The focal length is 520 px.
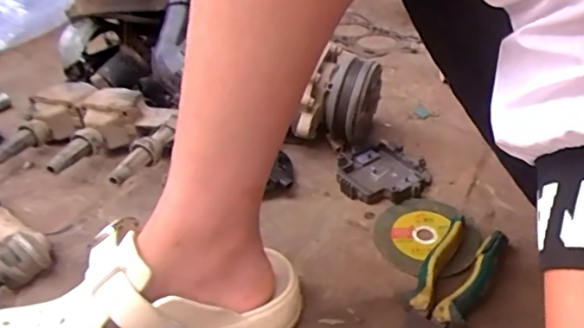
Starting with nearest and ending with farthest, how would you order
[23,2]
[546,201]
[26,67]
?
1. [546,201]
2. [26,67]
3. [23,2]

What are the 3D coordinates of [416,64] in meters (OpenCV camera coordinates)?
(0.208, -0.165, 0.846)

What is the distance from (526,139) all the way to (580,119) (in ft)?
0.090

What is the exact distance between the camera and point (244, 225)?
1.254ft

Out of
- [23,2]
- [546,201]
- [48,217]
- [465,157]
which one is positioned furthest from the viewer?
[23,2]

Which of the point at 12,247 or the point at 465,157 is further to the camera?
the point at 465,157

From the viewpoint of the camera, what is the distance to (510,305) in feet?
1.444

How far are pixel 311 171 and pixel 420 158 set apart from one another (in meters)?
0.128

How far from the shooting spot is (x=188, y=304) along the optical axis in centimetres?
36.7

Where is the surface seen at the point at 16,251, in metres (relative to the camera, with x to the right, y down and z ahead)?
(-0.231, 0.073, 0.468)

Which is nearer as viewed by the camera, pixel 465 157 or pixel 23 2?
pixel 465 157

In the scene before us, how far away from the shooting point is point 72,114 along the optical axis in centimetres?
64.8

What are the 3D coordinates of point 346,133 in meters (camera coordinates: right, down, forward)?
(0.064, -0.035, 0.602)

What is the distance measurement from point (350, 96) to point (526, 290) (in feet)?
0.885

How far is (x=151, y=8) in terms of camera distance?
0.663 m

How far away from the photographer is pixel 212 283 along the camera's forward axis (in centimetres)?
38.5

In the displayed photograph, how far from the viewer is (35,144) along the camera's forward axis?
2.073 ft

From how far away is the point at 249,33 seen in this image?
1.020ft

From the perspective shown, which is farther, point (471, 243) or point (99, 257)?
point (471, 243)

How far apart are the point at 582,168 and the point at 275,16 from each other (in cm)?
18.5

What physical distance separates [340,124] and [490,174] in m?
0.183

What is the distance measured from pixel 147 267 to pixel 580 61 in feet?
0.936

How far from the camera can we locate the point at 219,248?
1.239ft
